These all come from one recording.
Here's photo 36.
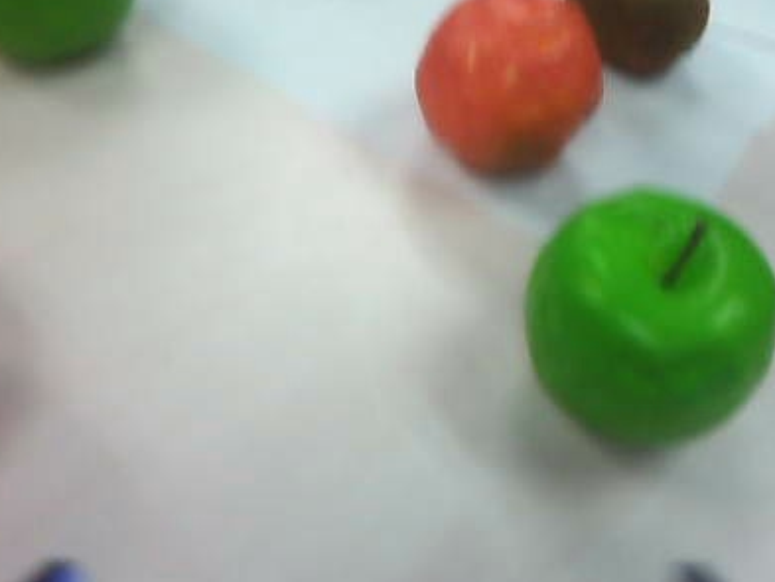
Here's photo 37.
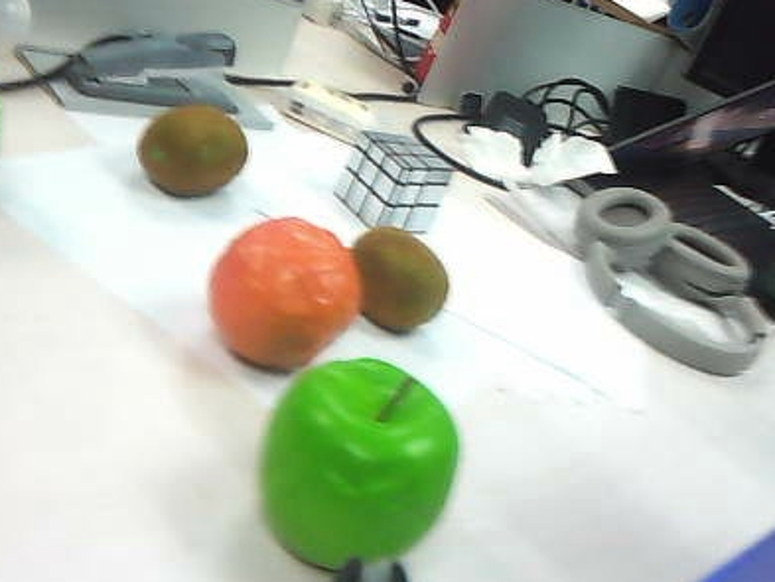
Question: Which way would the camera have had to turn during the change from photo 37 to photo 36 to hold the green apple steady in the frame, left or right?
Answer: right

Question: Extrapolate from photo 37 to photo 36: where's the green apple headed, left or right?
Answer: right

